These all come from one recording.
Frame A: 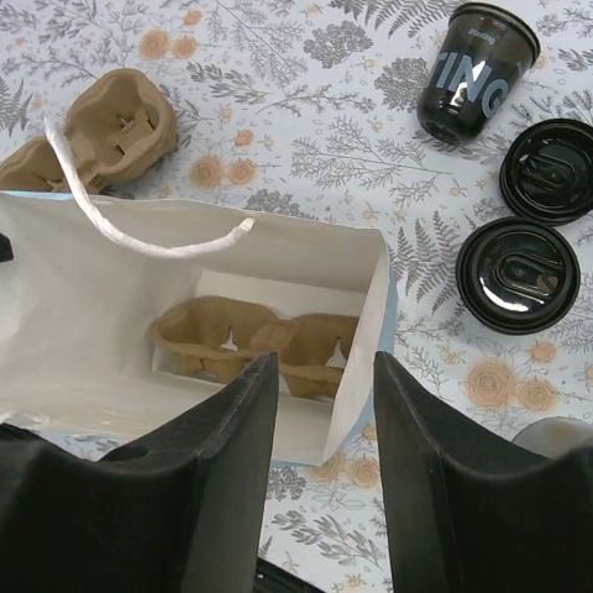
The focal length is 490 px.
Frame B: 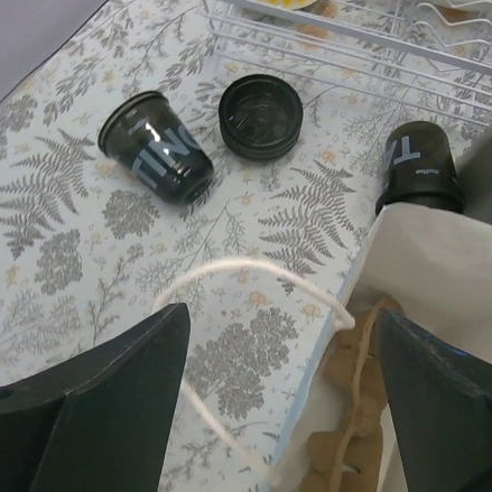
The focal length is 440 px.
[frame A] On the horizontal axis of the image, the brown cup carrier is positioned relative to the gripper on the left.
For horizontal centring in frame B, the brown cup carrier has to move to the left.
